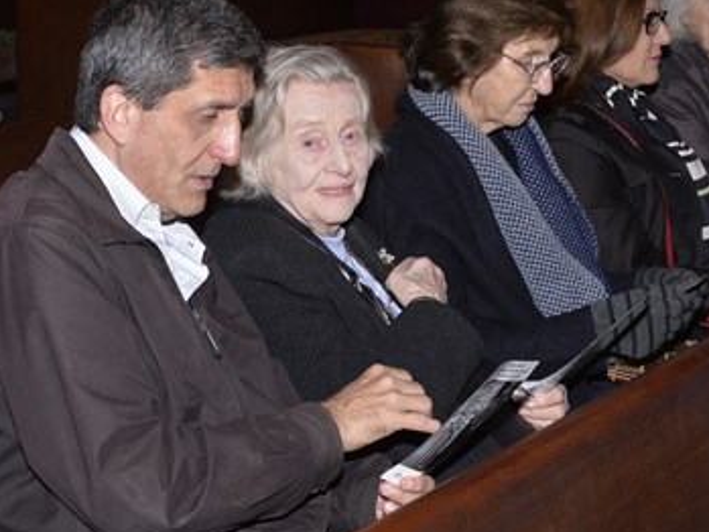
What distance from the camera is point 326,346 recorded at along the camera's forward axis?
2.42 m

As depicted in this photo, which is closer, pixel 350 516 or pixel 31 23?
pixel 350 516

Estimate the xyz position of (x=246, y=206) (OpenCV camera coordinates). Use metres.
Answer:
(-0.16, -0.09, 2.50)

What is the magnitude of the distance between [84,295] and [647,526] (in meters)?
0.70

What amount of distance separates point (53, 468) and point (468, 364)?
0.69 metres

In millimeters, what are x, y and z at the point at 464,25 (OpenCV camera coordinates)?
(187, -413, 2971)

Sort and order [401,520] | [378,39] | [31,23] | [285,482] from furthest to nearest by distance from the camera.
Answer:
1. [31,23]
2. [378,39]
3. [285,482]
4. [401,520]

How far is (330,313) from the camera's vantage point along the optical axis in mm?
2458

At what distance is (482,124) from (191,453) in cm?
123

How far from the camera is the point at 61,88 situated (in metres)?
6.23

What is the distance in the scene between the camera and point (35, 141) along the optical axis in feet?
12.1

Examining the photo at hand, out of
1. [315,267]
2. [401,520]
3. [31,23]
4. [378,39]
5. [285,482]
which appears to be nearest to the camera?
[401,520]

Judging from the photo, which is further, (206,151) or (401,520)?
(206,151)

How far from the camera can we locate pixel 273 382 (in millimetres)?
2273

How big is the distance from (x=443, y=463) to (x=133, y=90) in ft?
2.72

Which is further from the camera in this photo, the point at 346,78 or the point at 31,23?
the point at 31,23

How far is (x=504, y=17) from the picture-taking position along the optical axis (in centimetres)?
296

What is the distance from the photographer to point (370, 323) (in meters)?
2.51

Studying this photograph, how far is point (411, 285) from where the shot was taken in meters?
2.68

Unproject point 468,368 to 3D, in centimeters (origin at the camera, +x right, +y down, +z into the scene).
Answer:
(16, 14, 240)

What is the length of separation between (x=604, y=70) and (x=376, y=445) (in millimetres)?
1201

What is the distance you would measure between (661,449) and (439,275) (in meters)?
0.73

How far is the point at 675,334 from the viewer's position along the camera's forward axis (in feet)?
9.59
